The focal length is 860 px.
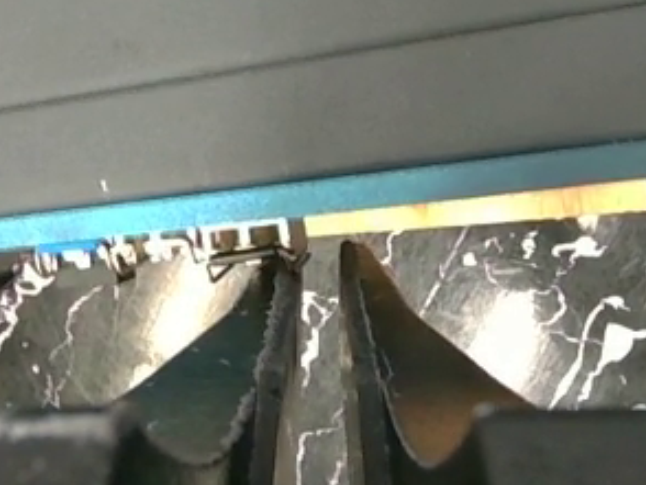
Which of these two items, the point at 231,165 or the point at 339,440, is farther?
the point at 339,440

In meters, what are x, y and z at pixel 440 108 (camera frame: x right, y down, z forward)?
(0.015, -0.017, 0.106)

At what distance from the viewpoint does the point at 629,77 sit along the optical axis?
0.099 meters

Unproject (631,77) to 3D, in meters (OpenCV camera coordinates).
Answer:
(0.036, -0.019, 0.099)

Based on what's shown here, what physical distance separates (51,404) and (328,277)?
0.612ft

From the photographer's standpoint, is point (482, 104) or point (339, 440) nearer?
point (482, 104)

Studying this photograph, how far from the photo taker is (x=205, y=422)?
7.7 cm

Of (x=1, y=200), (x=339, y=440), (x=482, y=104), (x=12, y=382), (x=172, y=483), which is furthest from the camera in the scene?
(x=12, y=382)

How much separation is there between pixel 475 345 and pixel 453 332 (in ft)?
0.041

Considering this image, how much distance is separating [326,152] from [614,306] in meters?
0.339

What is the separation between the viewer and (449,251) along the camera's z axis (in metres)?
0.434

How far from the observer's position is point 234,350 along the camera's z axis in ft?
0.322

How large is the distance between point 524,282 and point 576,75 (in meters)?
0.335

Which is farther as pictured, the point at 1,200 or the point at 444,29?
the point at 1,200

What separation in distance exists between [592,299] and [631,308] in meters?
0.019

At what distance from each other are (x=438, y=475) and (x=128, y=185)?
0.283 ft

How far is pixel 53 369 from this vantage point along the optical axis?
50.5 centimetres

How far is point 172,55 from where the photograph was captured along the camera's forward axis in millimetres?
117

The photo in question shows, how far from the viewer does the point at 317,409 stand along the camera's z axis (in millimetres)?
465

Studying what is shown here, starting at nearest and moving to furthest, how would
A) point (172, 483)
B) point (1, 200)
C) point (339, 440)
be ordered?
point (172, 483), point (1, 200), point (339, 440)

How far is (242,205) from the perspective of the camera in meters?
0.119

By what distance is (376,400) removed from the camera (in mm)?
87

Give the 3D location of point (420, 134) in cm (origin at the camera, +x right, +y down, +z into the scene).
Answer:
(1.2, -1.4, 10.8)
